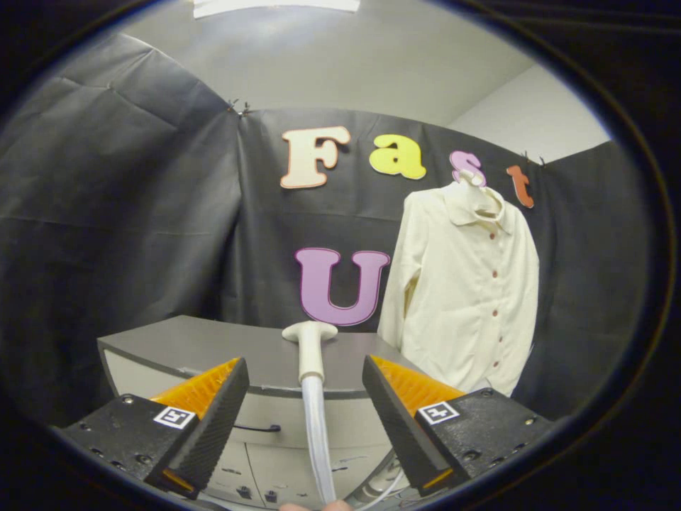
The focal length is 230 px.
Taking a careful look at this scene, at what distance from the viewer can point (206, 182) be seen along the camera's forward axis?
0.603m

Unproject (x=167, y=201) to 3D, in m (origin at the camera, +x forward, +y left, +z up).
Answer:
(0.473, 0.446, 0.173)

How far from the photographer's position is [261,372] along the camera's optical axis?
26.3cm

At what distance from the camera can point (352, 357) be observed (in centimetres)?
35.8

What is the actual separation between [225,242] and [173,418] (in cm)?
67.3

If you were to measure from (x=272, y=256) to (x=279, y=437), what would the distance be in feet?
2.057

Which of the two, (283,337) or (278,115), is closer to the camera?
(283,337)

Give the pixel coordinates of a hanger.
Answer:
(471, 177)

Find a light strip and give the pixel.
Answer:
[276, 6]

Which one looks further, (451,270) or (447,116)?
(447,116)

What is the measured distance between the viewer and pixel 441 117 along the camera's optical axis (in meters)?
1.986

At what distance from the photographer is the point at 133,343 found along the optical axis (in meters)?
0.232

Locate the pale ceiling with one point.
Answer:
(333, 64)

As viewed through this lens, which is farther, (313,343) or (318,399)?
(313,343)

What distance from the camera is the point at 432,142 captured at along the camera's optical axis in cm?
88.9

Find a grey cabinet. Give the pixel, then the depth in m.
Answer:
(191, 348), 0.292 m

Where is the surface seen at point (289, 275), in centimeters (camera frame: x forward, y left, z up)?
(76.3, 16.9, -7.7)

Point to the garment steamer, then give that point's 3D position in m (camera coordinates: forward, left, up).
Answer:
(311, 348), at (0.296, 0.038, -0.148)

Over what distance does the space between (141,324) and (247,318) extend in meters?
0.337

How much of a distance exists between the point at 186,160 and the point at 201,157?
0.214 ft

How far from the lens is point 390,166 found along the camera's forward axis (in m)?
0.824

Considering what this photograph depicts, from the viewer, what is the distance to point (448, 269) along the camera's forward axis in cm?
43.1

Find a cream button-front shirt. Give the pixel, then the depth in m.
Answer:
[467, 284], 0.429 m
